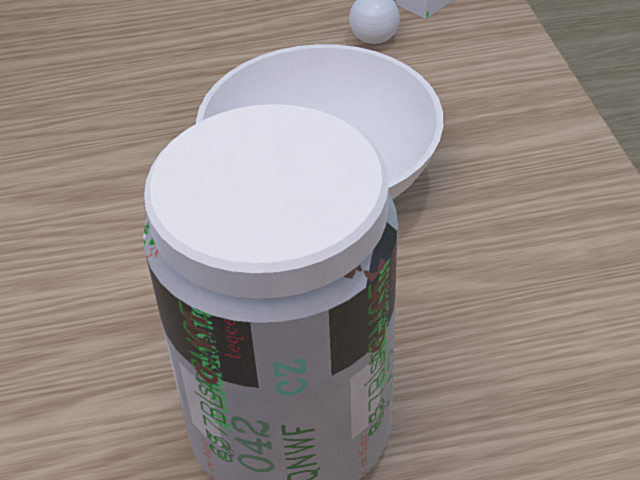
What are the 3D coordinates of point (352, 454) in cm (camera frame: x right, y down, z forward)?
(1.2, 7.7, 35.7)

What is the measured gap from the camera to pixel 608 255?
0.46 meters

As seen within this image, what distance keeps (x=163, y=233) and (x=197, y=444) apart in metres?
0.11

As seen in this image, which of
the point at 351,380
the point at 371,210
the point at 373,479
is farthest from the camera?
the point at 373,479

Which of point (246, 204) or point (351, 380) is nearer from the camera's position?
point (246, 204)

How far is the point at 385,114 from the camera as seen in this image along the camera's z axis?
507 millimetres

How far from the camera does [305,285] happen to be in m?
0.29

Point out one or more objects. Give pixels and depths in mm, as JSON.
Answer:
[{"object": "ball", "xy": [374, 20], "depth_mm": 554}]

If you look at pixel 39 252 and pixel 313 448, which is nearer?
pixel 313 448

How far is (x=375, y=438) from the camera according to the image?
1.201ft

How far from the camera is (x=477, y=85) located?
0.55 metres

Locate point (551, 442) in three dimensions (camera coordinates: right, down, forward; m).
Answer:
(0.090, 0.079, 0.389)

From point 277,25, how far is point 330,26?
0.03 m

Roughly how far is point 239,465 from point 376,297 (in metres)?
0.09

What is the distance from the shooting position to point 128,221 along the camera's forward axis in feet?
1.58

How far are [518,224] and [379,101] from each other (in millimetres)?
97

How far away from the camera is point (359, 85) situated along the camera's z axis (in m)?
0.51

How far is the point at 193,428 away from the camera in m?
0.36
